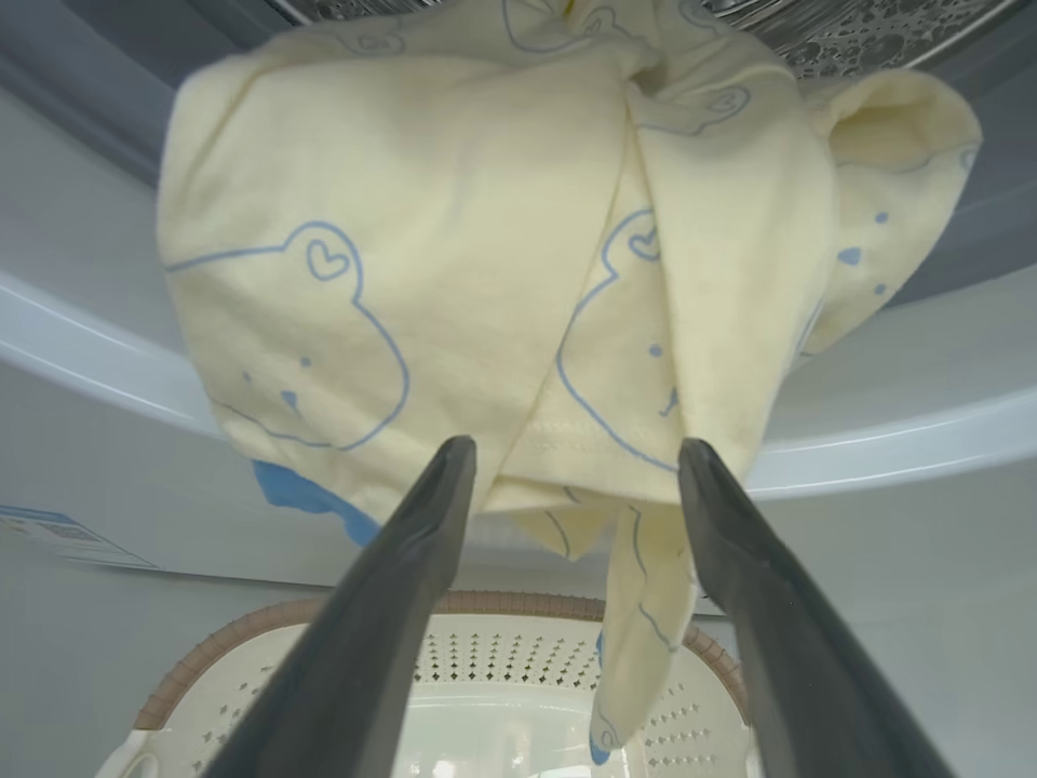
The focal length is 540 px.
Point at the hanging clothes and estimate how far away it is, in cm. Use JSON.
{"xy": [492, 281], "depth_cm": 12.7}
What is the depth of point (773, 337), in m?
0.131
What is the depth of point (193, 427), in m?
0.185
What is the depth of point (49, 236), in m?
0.140
